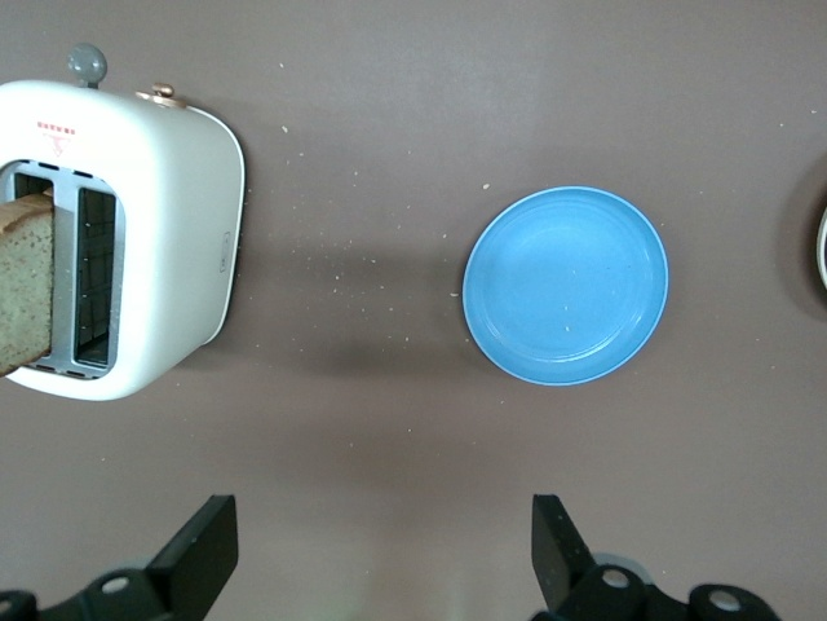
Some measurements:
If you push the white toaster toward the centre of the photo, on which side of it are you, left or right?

left

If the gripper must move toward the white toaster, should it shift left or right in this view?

left

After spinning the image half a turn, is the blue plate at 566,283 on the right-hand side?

no

